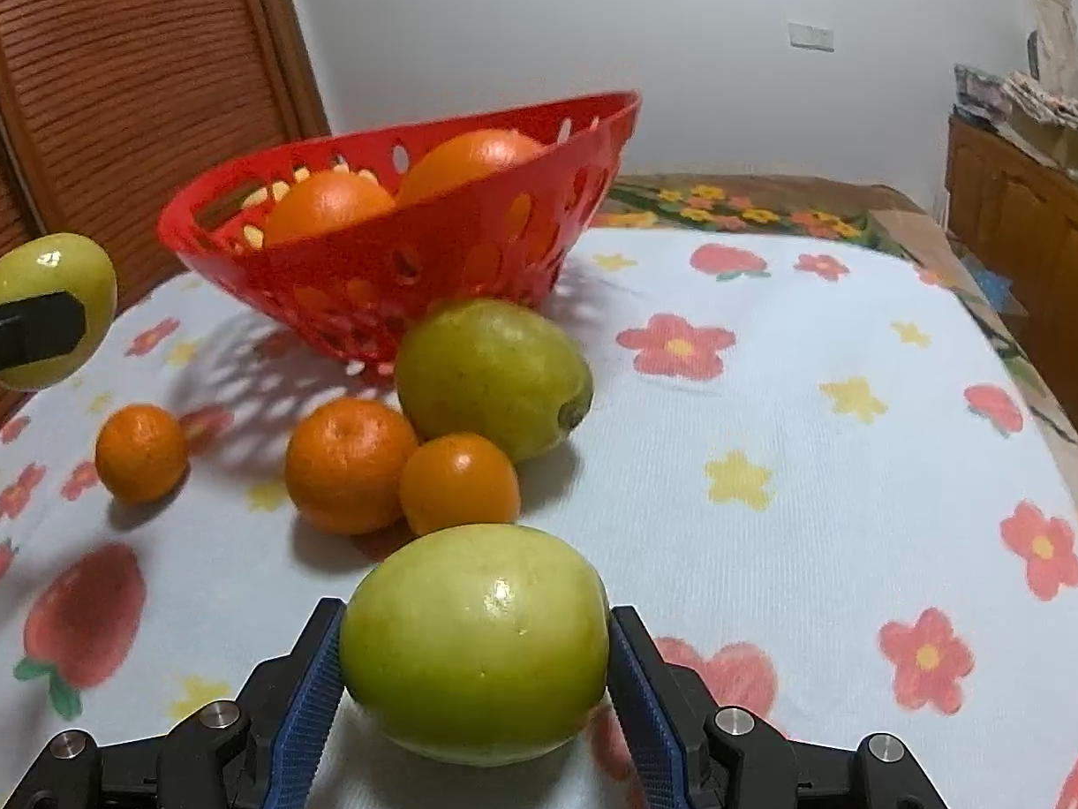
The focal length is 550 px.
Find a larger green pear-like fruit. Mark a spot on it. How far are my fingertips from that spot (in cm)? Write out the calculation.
Where the fingertips would meet: pixel (480, 619), depth ~ 12.9 cm
Larger green pear-like fruit: pixel (491, 380), depth ~ 15.7 cm
Ahead = object depth - fingertip depth = 15.7 - 12.9 = 2.8 cm
Right of the fingertips ~ 0.3 cm
Down from the fingertips ~ -6.2 cm
Distance = sqrt(ahead**2 + right**2 + down**2) = sqrt(2.8**2 + 0.3**2 + (-6.2)**2) = 6.8 cm
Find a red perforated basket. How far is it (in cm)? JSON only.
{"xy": [403, 274], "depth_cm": 17.8}
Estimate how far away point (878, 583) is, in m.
0.13
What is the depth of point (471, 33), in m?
1.53
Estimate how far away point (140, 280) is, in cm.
78.7
